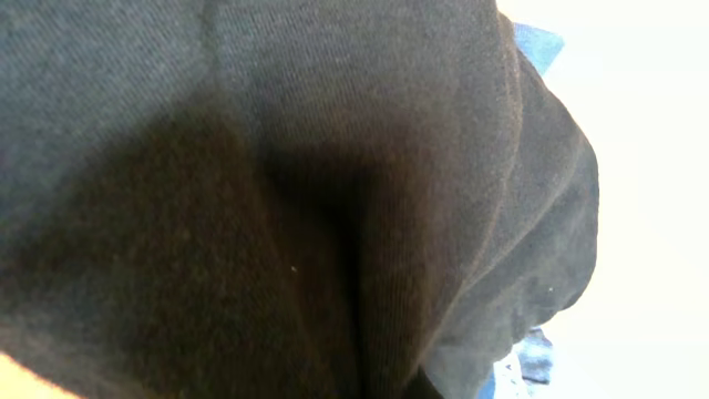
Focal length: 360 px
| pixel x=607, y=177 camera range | 10.2in |
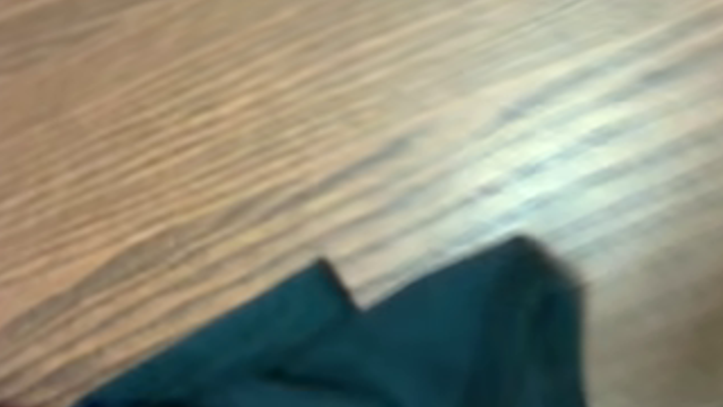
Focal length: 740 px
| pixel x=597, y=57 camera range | 8.6in |
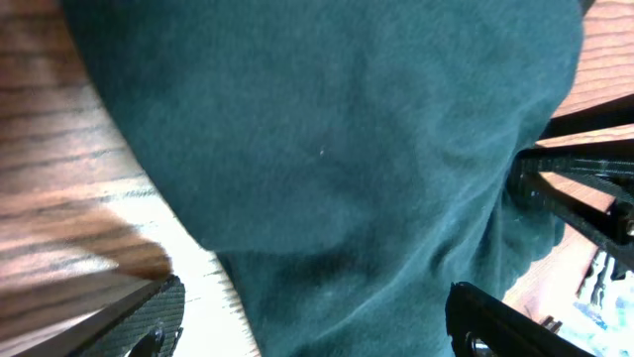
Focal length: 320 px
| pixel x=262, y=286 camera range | 4.4in |
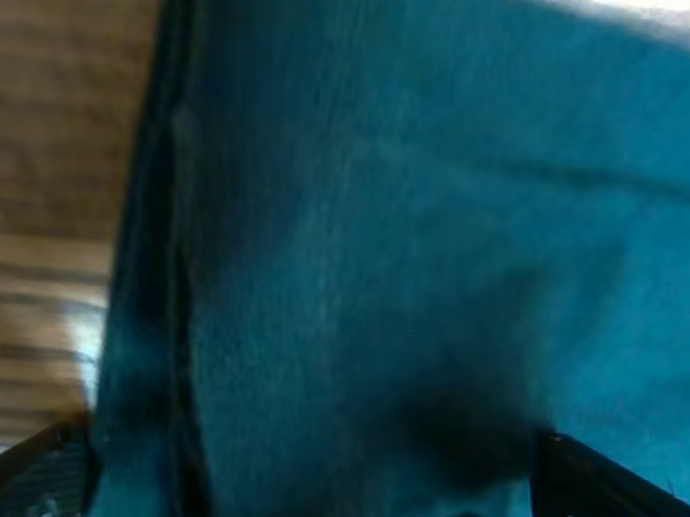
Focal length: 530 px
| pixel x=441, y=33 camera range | 3.3in |
